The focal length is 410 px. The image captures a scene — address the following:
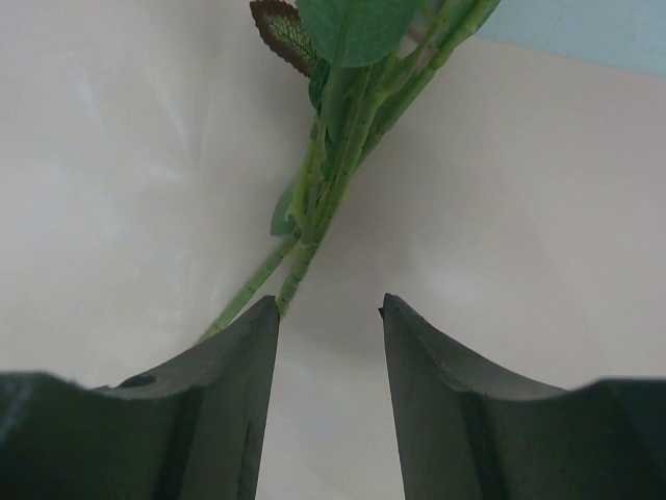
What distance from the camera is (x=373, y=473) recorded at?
0.183 m

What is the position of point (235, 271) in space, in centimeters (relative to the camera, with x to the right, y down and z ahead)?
(-3.8, 0.6, 15.8)

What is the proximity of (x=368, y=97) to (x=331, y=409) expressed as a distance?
0.413 ft

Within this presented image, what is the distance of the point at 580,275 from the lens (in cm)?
16.2

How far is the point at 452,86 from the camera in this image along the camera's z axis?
145 mm

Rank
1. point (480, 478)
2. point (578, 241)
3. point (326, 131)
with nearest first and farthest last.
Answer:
point (480, 478), point (326, 131), point (578, 241)

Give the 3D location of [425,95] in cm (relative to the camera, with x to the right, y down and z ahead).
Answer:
(3.3, -5.8, 14.5)

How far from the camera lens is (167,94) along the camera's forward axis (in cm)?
14.3

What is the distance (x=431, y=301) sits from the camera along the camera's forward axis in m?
0.164

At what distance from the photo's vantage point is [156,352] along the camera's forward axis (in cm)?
16.7

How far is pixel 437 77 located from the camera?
0.144 meters

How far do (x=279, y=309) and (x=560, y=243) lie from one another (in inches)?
4.48

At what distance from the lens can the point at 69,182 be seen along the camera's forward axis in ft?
0.496

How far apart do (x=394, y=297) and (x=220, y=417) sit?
79mm

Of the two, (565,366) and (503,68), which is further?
(565,366)

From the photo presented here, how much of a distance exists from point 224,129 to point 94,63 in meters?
0.050

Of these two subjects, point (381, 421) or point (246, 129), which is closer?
point (246, 129)
